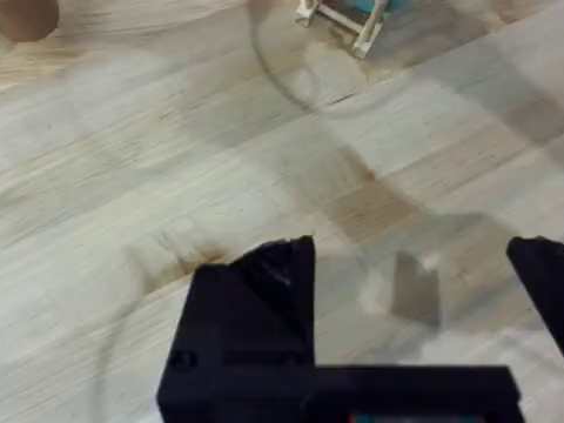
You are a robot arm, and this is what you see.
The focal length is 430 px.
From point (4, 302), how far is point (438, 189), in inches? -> 16.0
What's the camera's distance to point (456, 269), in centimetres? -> 40.7
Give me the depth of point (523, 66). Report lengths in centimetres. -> 45.8
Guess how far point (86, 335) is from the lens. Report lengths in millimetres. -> 376
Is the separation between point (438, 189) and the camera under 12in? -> No.
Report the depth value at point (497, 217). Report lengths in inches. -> 16.6
